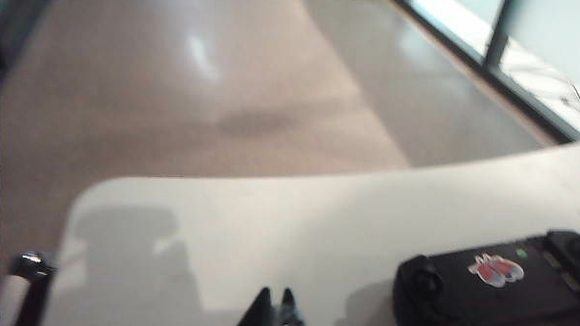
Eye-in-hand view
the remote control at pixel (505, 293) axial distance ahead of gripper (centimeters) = 21
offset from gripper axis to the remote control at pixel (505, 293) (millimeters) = right: 175, then down: 244
